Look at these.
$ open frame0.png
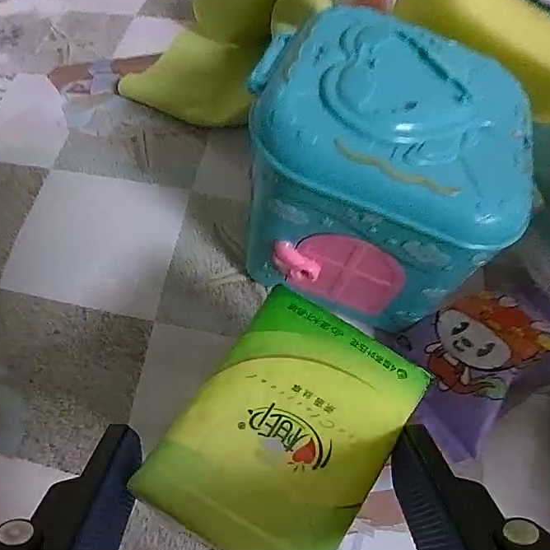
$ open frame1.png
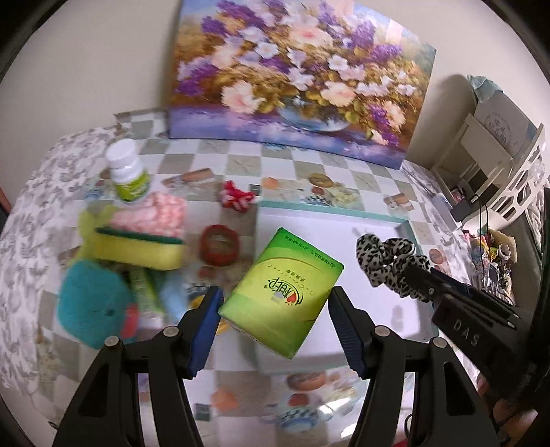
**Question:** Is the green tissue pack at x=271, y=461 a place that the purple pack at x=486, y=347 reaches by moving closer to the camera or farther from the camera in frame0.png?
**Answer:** closer

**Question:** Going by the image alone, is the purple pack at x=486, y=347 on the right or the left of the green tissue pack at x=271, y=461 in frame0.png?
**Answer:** right

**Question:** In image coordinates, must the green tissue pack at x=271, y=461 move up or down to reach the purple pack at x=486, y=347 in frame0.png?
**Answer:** up

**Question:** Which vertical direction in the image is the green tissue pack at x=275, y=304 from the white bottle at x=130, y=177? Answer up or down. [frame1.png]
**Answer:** down

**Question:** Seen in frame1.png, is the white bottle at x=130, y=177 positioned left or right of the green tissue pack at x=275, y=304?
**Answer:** left

